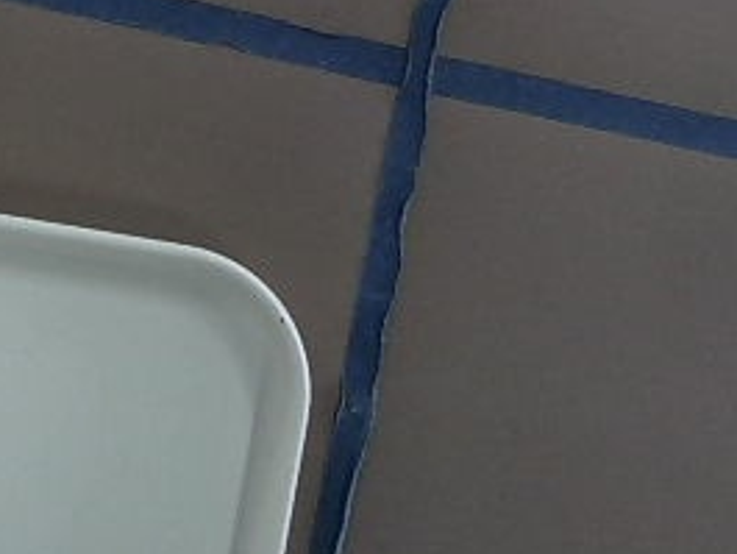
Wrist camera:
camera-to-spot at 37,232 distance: 30 centimeters
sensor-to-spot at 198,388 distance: 31 centimeters
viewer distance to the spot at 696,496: 35 centimeters
